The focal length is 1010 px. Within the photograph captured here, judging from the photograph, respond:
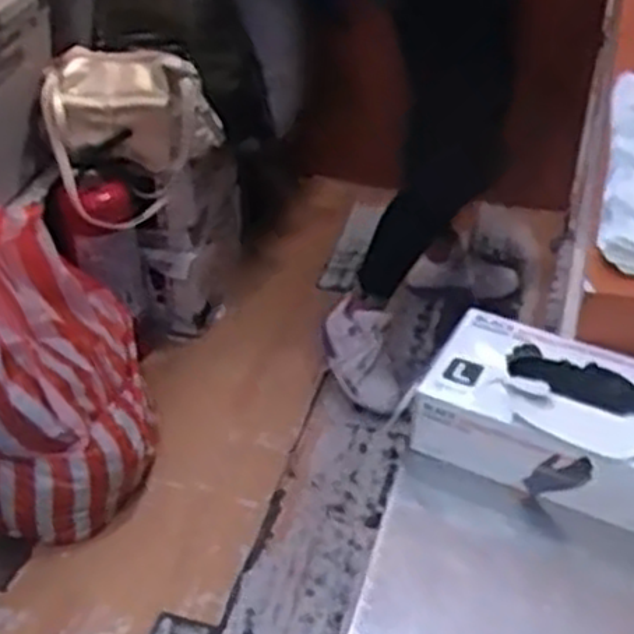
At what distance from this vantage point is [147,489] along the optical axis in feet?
5.943

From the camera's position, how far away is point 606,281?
76.8cm

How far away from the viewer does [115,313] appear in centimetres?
187.6

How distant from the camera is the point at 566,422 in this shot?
2.311 feet

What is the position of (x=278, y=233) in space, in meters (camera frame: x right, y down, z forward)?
(-0.096, -0.205, 2.496)

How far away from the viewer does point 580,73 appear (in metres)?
2.332

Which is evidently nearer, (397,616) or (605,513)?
(397,616)

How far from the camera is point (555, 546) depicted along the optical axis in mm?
725

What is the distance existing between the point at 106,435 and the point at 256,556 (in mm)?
325

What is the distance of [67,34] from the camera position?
77.73 inches

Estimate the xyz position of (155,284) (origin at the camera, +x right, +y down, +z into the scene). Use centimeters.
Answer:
(-33.8, -6.9, 209.5)

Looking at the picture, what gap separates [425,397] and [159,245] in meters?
1.352

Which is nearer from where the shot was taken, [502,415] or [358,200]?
[502,415]

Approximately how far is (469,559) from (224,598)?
103.4 centimetres

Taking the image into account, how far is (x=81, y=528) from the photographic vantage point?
5.633ft

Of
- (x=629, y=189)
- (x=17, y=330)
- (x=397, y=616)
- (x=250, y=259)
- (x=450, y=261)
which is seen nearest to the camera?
(x=397, y=616)

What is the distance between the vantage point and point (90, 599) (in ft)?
5.356

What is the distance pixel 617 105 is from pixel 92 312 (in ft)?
3.722

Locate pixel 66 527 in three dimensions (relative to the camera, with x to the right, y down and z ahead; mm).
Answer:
(-428, 359, 1690)

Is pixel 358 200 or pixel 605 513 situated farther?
pixel 358 200

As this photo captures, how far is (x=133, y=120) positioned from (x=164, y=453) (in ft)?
2.122

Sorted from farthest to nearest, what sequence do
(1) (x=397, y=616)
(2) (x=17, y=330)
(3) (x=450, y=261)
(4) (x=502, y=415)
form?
1. (3) (x=450, y=261)
2. (2) (x=17, y=330)
3. (4) (x=502, y=415)
4. (1) (x=397, y=616)

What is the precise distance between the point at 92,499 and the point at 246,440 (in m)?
0.395
